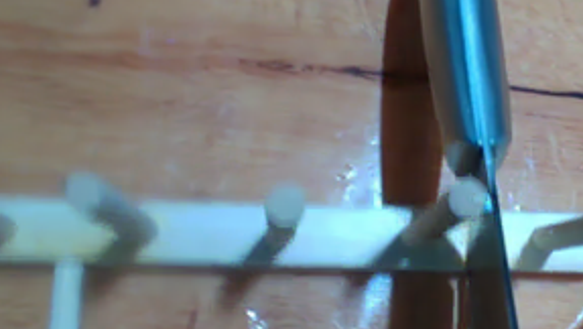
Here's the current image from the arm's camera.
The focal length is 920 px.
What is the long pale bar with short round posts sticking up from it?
It looks like a rack with a row of pegs.
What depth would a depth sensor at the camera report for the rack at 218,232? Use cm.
Approx. 29.1 centimeters
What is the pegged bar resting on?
It is on a brown wooden surface.
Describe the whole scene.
A pale bar with a row of round pegs runs across a glossy brown wooden surface that has a dark crack in it. On the right, a long shiny blue-grey object reaches down past one of the pegs, and dark shadows or reflections show around it.
